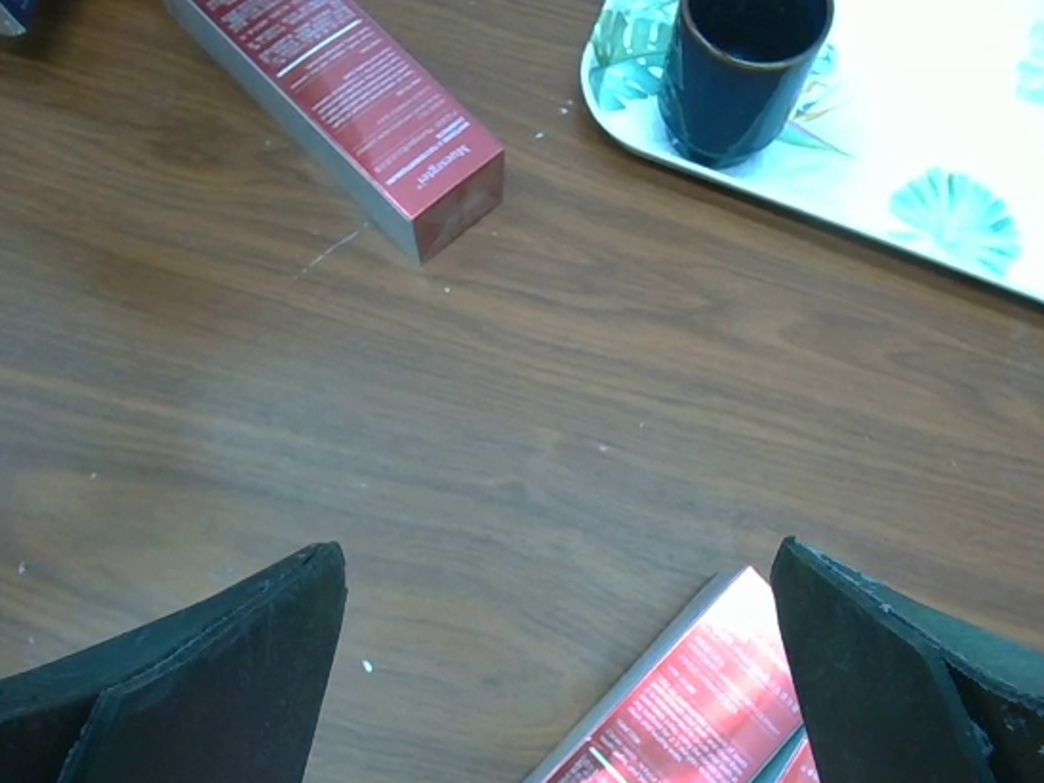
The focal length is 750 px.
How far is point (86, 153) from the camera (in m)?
0.36
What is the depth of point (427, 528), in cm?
32.9
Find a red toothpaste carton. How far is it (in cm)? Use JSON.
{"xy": [322, 67], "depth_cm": 33.3}
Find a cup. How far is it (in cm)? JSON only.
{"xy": [711, 86], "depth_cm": 31.9}
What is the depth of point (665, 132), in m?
0.38
